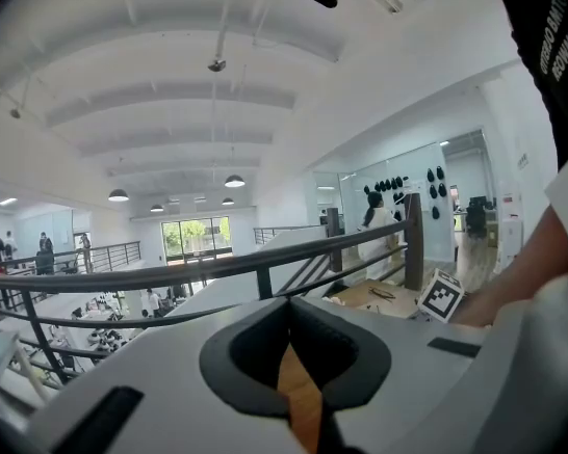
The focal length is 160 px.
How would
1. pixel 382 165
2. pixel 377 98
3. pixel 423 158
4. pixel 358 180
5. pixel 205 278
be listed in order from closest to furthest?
pixel 205 278, pixel 377 98, pixel 423 158, pixel 382 165, pixel 358 180

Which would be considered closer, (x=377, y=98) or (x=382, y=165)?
(x=377, y=98)

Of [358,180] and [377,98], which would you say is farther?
[358,180]

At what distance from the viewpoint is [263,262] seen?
0.68 m

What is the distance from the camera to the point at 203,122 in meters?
3.08

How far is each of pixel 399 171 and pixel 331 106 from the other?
6.955 feet

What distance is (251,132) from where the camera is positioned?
394.1 centimetres

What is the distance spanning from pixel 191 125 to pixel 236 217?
135.91 inches

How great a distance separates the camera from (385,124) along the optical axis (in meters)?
1.53

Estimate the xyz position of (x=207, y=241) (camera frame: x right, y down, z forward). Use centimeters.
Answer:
(-282.3, 55.3, 547.5)

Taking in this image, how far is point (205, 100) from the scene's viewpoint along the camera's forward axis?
2316 mm

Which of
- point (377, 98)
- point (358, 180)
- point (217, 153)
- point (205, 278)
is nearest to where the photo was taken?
point (205, 278)

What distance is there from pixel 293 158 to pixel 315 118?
3.466 ft

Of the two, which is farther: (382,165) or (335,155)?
(382,165)

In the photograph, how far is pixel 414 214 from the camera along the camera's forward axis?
132.5 centimetres

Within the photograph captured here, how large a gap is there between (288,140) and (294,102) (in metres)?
0.89

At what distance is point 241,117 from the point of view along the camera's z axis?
10.538 ft

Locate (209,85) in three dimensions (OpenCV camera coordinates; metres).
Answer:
(-1.382, -2.594, 2.110)

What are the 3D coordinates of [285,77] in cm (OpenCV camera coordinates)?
(2.3, -271.8, 217.0)

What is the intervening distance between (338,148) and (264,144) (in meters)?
2.81

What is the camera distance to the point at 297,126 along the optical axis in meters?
3.01

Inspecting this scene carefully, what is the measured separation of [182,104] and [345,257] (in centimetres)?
525.6

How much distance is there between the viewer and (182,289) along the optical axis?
6569 millimetres
